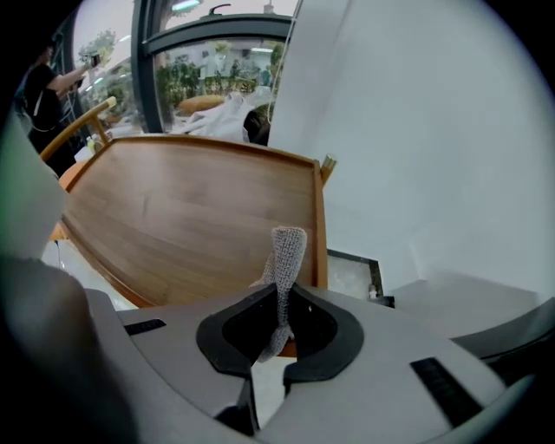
nearest pick (the spot at pixel (270, 223), the cloth at (286, 252)): cloth at (286, 252)
nearest pick (the spot at pixel (344, 146), the spot at pixel (245, 271)): spot at pixel (245, 271)
nearest pick (the spot at pixel (200, 118), the spot at pixel (280, 308)): spot at pixel (280, 308)
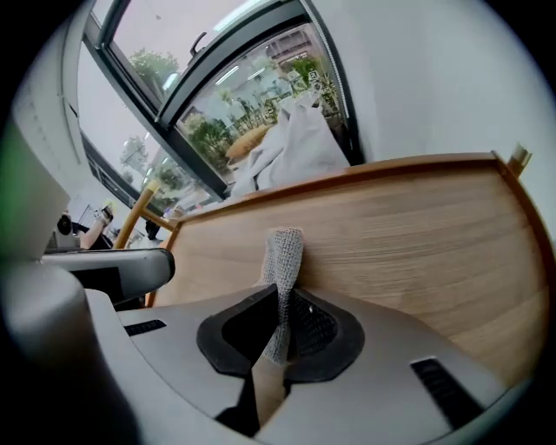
nearest pick (the spot at pixel (170, 219), the cloth at (282, 256)): cloth at (282, 256)
nearest pick (the spot at pixel (387, 225), the spot at pixel (215, 267)): spot at pixel (387, 225)
nearest pick (the spot at pixel (327, 309), the spot at pixel (351, 184)): spot at pixel (327, 309)
